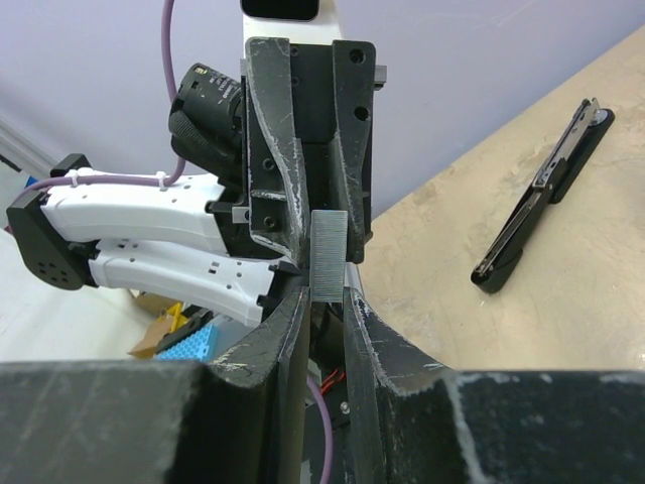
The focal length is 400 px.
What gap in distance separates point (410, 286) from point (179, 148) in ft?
1.133

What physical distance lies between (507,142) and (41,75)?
68.9 cm

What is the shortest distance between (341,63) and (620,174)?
38.6cm

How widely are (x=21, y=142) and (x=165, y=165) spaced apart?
218mm

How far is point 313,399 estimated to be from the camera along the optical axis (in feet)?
1.625

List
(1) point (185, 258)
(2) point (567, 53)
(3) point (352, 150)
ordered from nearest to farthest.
(3) point (352, 150) < (1) point (185, 258) < (2) point (567, 53)

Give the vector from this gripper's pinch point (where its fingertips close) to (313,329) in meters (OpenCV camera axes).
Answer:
(-0.018, 0.076, 0.313)

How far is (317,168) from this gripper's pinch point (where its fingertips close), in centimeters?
7.5

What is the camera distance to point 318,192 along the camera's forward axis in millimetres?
199

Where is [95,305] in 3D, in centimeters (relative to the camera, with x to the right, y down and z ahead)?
(-131.1, 31.6, 219.0)

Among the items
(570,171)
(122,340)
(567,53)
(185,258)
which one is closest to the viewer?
(185,258)

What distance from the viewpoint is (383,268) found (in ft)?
1.950

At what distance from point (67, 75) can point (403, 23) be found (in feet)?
1.620

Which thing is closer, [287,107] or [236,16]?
[287,107]

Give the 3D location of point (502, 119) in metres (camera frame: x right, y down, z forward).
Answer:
(0.282, -0.211, 0.647)

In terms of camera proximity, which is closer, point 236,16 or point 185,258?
point 185,258

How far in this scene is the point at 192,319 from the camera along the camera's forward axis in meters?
0.874

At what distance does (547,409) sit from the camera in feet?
0.104

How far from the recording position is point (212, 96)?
26.8 centimetres

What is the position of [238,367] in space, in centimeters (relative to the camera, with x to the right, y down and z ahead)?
(-1.7, 2.3, 7.5)

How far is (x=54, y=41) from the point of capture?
1.788 ft

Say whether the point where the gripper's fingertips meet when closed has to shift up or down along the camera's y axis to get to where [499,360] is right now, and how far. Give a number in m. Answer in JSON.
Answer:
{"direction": "down", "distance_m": 0.091}

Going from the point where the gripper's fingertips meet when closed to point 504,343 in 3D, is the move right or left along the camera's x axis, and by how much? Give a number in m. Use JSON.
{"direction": "right", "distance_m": 0.174}

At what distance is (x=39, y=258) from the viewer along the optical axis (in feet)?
1.314

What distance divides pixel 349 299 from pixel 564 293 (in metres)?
0.340

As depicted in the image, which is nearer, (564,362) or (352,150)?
(352,150)

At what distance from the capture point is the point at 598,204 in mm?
420
